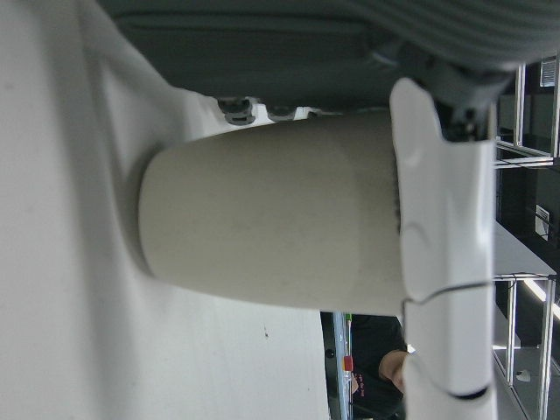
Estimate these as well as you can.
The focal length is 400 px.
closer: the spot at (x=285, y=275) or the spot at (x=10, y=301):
The spot at (x=10, y=301).
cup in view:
Yes.
